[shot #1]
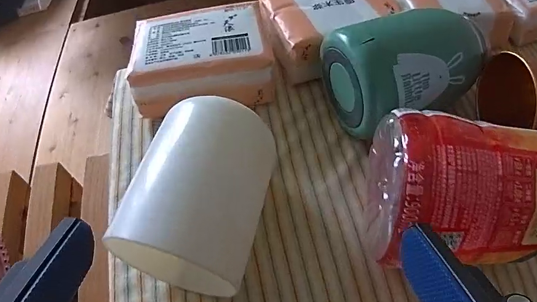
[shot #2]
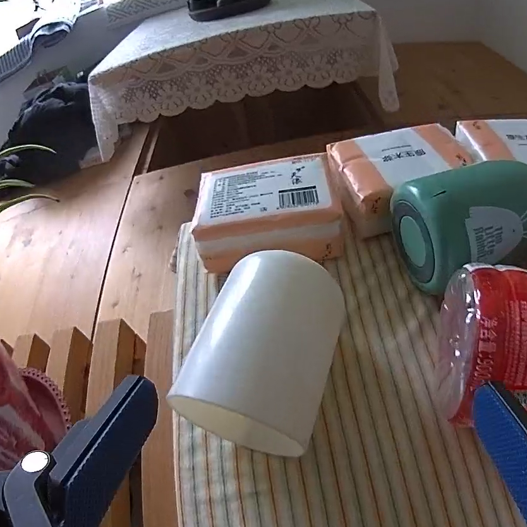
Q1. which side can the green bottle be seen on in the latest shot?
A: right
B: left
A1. A

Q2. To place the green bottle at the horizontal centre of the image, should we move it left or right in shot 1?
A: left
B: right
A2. A

